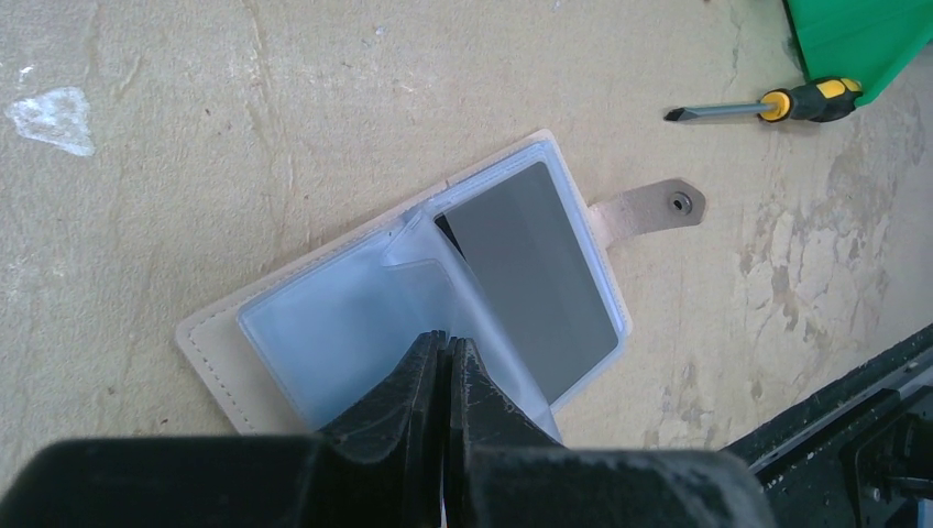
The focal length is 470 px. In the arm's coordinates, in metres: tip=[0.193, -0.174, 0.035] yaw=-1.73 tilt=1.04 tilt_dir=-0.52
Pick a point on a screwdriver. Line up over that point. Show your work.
Screwdriver: pixel (818, 101)
Going straight down, the gripper lands at: (413, 341)
Error right in the picture ≈ 0.269 m
Error up in the picture ≈ 0.148 m
Picture right, in the arm's axes = (cos(yaw), sin(yaw)) = (cos(-1.73), sin(-1.73)) = (-0.159, -0.987)
Picture up, in the arm's axes = (-sin(yaw), cos(yaw)) = (0.987, -0.159)
Move = error right * picture right + error up * picture up = 0.269 * (-0.159, -0.987) + 0.148 * (0.987, -0.159) = (0.103, -0.289) m
Target = tip + move = (0.193, -0.174) + (0.103, -0.289) = (0.296, -0.463) m
Distance to move = sqrt(0.103^2 + (-0.289)^2) = 0.307 m
Lined up already (within 0.02 m)? 0.307 >= 0.02, so no
